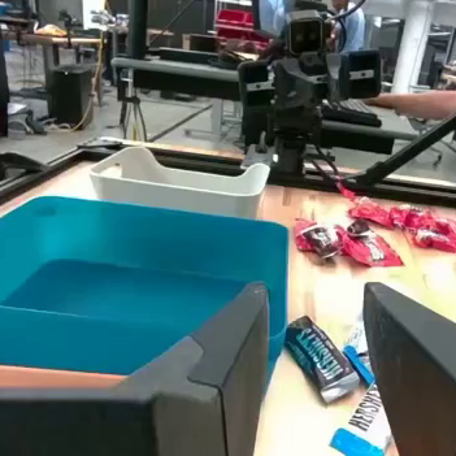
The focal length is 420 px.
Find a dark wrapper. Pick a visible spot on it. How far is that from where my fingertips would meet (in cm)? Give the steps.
Where the fingertips would meet: pixel (318, 300), depth ~ 11.0 cm
Dark wrapper: pixel (320, 359), depth ~ 32.4 cm
Ahead = object depth - fingertip depth = 32.4 - 11.0 = 21.4 cm
Right of the fingertips ~ 2.2 cm
Down from the fingertips ~ 8.3 cm
Distance = sqrt(ahead**2 + right**2 + down**2) = sqrt(21.4**2 + 2.2**2 + 8.3**2) = 23.1 cm
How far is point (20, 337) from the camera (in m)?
0.261
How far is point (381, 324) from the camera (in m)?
0.092
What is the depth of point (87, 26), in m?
4.190
